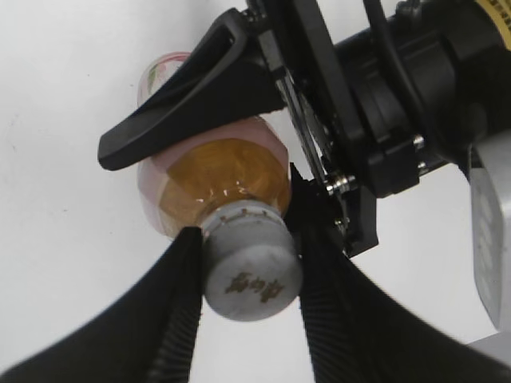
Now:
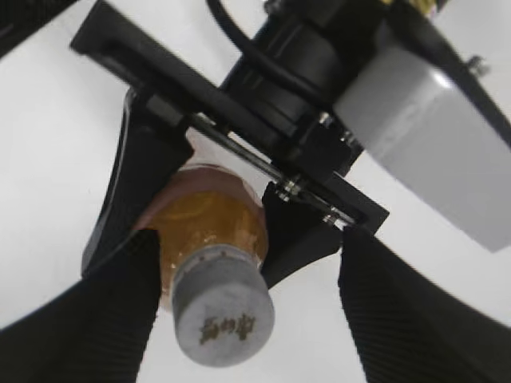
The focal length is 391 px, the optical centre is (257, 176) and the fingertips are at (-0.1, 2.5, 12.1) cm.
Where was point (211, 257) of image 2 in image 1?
[253, 213]
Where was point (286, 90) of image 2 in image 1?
[393, 95]
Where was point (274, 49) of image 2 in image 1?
[405, 51]
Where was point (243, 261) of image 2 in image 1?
[284, 227]
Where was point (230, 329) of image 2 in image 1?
[257, 288]
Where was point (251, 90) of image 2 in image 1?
[365, 79]
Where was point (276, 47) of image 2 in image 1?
[409, 50]
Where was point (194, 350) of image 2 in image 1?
[216, 296]
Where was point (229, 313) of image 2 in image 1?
[263, 274]
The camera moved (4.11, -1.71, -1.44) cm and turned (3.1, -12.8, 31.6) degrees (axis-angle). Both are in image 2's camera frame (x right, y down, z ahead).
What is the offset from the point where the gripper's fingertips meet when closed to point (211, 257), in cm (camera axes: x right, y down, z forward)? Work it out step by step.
In image 1: (253, 213)
Lens distortion: small
Without the rotation = (253, 213) rotated by (-3.1, 12.8, -31.6) degrees = (364, 207)
Shift in x = 364 - 211 = 153 px
Pixels from centre = 364 - 257 = 107 px
Depth = (focal length · move right - pixels from centre · move ahead) / shift = (391 · 4.11 - 107 · (-1.44)) / 153 = (1607.01 - (-154.08)) / 153 = 1761.09 / 153 = 11.5 cm
Right of the camera = (x - centre x) · depth / focal length = (211 - 257) · 11.5 / 391 = -1.4 cm
Down from the camera = (y - centre y) · depth / focal length = (257 - 176) · 11.5 / 391 = 2.4 cm
Offset = (right, down, depth) - fingertips = (-1.4, 2.4, 11.5) - (-0.1, 2.5, 12.1) = (-1.3, -0.1, -0.6) cm
If I closed now, would that point be between the fingertips? yes
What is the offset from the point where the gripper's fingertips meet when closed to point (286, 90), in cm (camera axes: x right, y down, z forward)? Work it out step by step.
In image 1: (393, 95)
Lens distortion: small
Without the rotation = (393, 95) rotated by (-3.1, 12.8, -31.6) degrees = (428, 21)
Shift in x = 428 - 286 = 142 px
Pixels from centre = 428 - 257 = 171 px
Depth = (focal length · move right - pixels from centre · move ahead) / shift = (391 · 4.11 - 171 · (-1.44)) / 142 = (1607.01 - (-246.24)) / 142 = 1853.25 / 142 = 13.1 cm
Right of the camera = (x - centre x) · depth / focal length = (286 - 257) · 13.1 / 391 = 1.0 cm
Down from the camera = (y - centre y) · depth / focal length = (90 - 176) · 13.1 / 391 = -2.9 cm
Offset = (right, down, depth) - fingertips = (1.0, -2.9, 13.1) - (-0.1, 2.5, 12.1) = (1.1, -5.4, 1.0) cm
If I closed now, would that point be between the fingertips? no
